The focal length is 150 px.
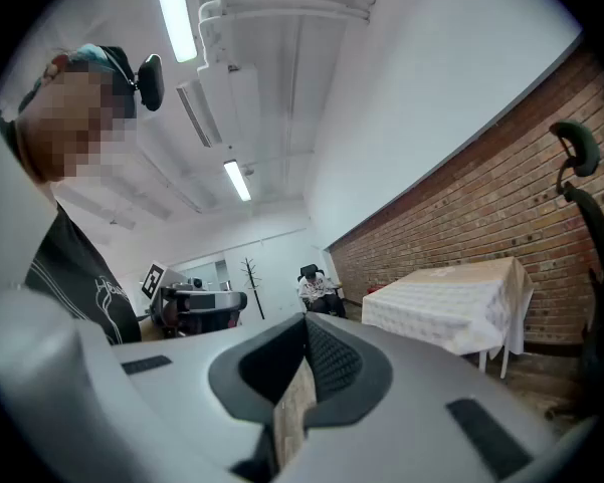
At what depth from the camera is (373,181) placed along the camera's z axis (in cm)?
141.9

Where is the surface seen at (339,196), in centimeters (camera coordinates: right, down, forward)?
(57.0, -69.5, 223.3)

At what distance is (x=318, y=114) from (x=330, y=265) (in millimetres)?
3224

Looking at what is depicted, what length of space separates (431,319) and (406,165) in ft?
3.624

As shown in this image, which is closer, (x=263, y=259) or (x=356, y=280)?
(x=356, y=280)

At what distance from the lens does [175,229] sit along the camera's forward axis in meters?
3.656

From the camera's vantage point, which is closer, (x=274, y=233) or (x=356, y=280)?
(x=356, y=280)

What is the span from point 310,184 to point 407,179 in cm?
255.6

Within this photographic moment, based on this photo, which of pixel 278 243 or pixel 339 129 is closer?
pixel 339 129

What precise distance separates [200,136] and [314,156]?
1918 mm

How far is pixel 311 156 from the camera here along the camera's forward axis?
274.5 cm

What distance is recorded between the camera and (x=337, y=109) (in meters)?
1.502

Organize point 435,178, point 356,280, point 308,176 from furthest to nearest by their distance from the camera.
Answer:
point 308,176
point 356,280
point 435,178

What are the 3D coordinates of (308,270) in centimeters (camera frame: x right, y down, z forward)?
(10.4, 50.3, 257.2)

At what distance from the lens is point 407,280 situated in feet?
3.271

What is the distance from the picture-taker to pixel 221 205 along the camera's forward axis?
12.578ft

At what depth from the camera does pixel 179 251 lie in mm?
3564

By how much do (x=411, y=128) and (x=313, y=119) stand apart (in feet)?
5.426

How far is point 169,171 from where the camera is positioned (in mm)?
2102

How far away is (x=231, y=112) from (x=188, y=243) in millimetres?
3640

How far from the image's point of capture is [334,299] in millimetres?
2235

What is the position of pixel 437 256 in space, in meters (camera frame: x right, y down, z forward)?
(1.164, 0.129, 1.036)

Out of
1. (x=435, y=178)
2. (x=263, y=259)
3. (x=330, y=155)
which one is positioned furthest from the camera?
(x=263, y=259)
